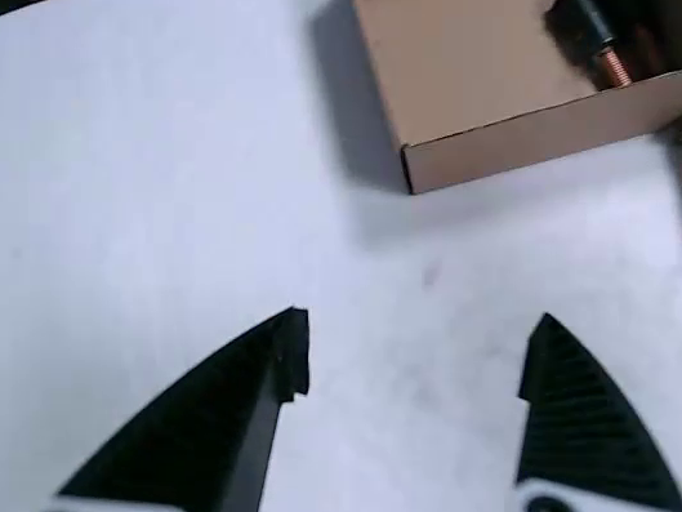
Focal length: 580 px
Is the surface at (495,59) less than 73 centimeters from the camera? yes
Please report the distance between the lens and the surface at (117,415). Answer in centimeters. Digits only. 28
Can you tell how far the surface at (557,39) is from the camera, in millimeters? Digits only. 302
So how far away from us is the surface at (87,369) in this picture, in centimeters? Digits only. 29
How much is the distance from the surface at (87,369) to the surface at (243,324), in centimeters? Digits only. 8
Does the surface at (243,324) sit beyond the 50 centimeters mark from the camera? no
